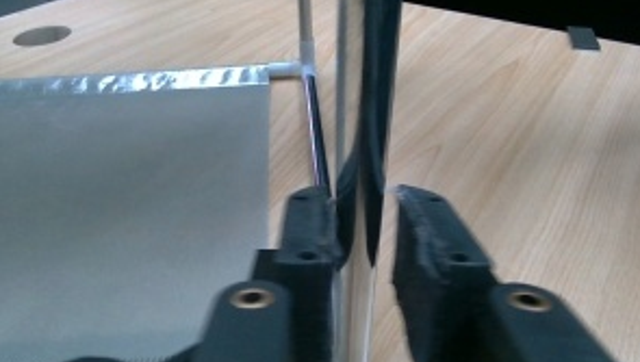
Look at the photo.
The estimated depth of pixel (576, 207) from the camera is 24 cm.
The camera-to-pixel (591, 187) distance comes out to 25 cm.
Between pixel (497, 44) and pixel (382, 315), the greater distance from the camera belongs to pixel (497, 44).
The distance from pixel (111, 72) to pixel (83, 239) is 19 cm.
